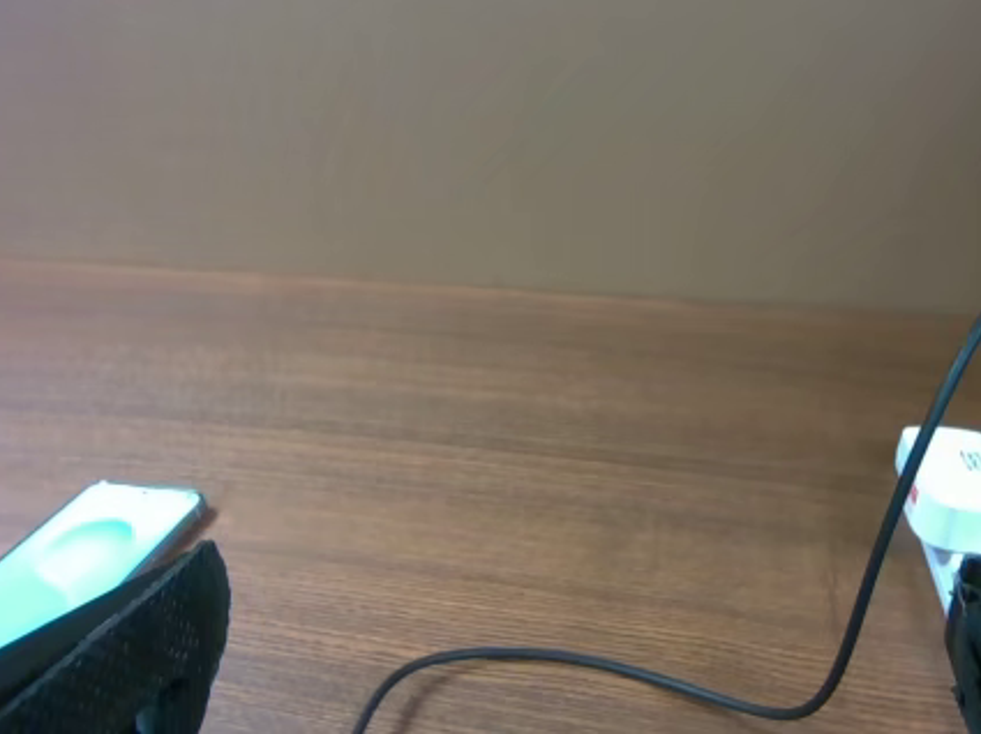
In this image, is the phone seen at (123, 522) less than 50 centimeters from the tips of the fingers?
yes
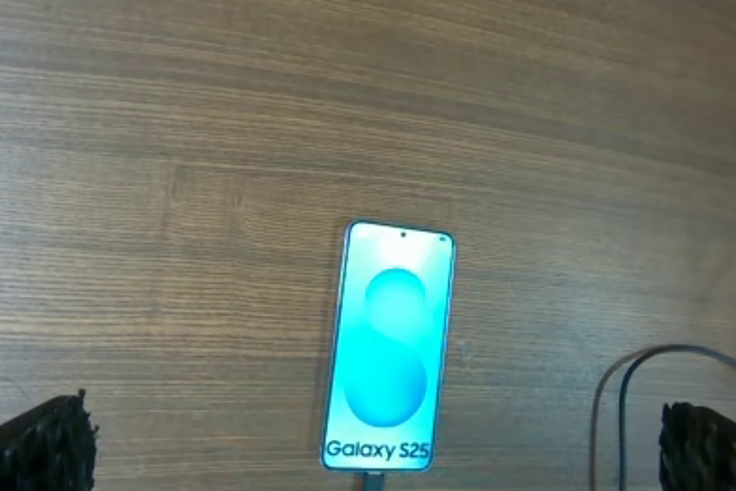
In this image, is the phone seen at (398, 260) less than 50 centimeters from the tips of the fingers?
yes
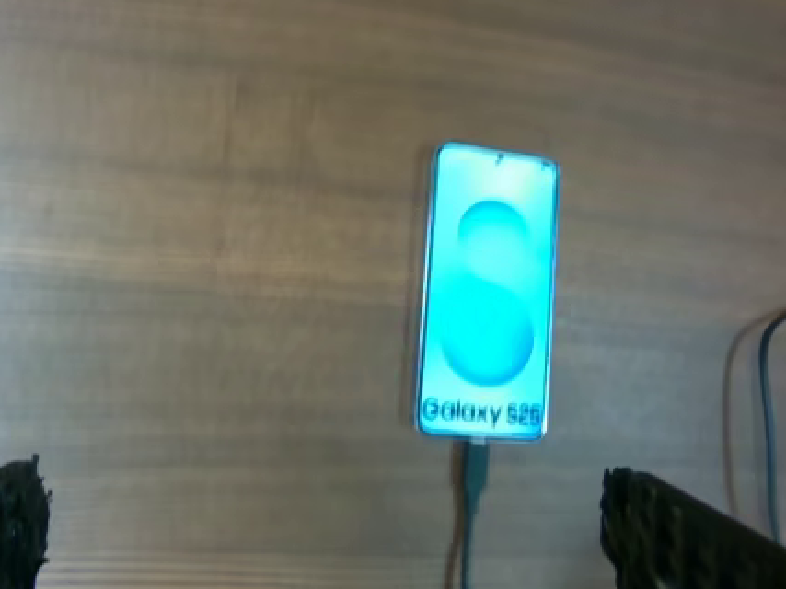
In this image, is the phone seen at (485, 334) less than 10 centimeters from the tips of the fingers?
no
